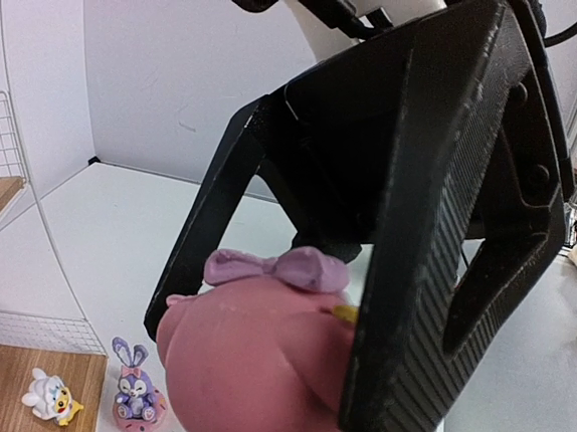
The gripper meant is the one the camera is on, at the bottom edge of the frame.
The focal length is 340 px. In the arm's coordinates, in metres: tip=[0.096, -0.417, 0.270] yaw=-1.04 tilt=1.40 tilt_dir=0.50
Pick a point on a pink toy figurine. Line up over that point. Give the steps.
Pink toy figurine: pixel (255, 349)
Going straight down, the gripper lands at: (311, 412)
Offset right in the image: about -0.017 m
Offset up in the image: about -0.015 m (measured in the arm's xy plane; from this camera angle, the point appears above the landing spot)
Image right, in the arm's axes = (cos(yaw), sin(yaw)) = (cos(-1.04), sin(-1.04)) = (0.506, -0.862)
Image up, in the arm's axes = (-sin(yaw), cos(yaw)) = (0.862, 0.506)
Move = offset right * image right + offset up * image up = -0.017 * (0.506, -0.862) + (-0.015) * (0.862, 0.506) = (-0.022, 0.007) m
New position = tip + move = (0.096, -0.417) + (-0.022, 0.007) = (0.074, -0.410) m
Length of the move = sqrt((-0.022)^2 + 0.007^2) = 0.023 m
Lined up before the move (within 0.02 m)? 0.023 >= 0.02, so no
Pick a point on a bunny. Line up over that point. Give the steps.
Bunny: pixel (135, 397)
Going straight down, the gripper lands at: (311, 412)
Offset right in the image: about -0.149 m
Offset up in the image: about 0.099 m
Image right, in the arm's axes = (cos(yaw), sin(yaw)) = (cos(-1.04), sin(-1.04)) = (0.506, -0.862)
Image up, in the arm's axes = (-sin(yaw), cos(yaw)) = (0.862, 0.506)
Move = offset right * image right + offset up * image up = -0.149 * (0.506, -0.862) + 0.099 * (0.862, 0.506) = (0.010, 0.179) m
New position = tip + move = (0.096, -0.417) + (0.010, 0.179) = (0.106, -0.238) m
Length of the move = sqrt(0.010^2 + 0.179^2) = 0.179 m
Lined up before the move (within 0.02 m)? 0.179 >= 0.02, so no
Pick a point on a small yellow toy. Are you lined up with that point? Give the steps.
Small yellow toy: pixel (50, 401)
Going straight down, the gripper lands at: (311, 412)
Offset right in the image: about -0.219 m
Offset up in the image: about 0.053 m
Image right, in the arm's axes = (cos(yaw), sin(yaw)) = (cos(-1.04), sin(-1.04)) = (0.506, -0.862)
Image up, in the arm's axes = (-sin(yaw), cos(yaw)) = (0.862, 0.506)
Move = offset right * image right + offset up * image up = -0.219 * (0.506, -0.862) + 0.053 * (0.862, 0.506) = (-0.065, 0.216) m
New position = tip + move = (0.096, -0.417) + (-0.065, 0.216) = (0.031, -0.201) m
Length of the move = sqrt((-0.065)^2 + 0.216^2) = 0.226 m
Lined up (within 0.02 m)? 0.226 >= 0.02, so no
